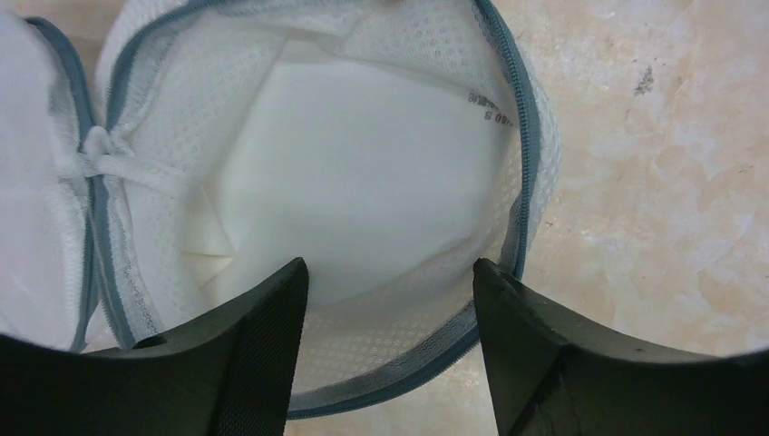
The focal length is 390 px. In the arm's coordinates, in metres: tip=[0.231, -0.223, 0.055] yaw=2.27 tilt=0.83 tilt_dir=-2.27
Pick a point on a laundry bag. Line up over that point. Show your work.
Laundry bag: at (321, 131)
Where the gripper would land: (397, 261)
Offset right in the picture ≈ -0.036 m
Offset up in the picture ≈ 0.055 m
Picture right, in the arm's axes = (cos(yaw), sin(yaw)) = (cos(2.27), sin(2.27)) = (-0.644, 0.765)
Picture up, in the arm's axes = (-sin(yaw), cos(yaw)) = (-0.765, -0.644)
Move = offset right × picture right + offset up × picture up = -0.036 × (-0.644, 0.765) + 0.055 × (-0.765, -0.644) = (-0.019, -0.063) m
Goal = tip + move = (0.231, -0.223) + (-0.019, -0.063) = (0.212, -0.286) m
Distance to move = √((-0.019)² + (-0.063)²) = 0.066 m
Lined up before the move (within 0.02 m)? 0.066 ≥ 0.02, so no
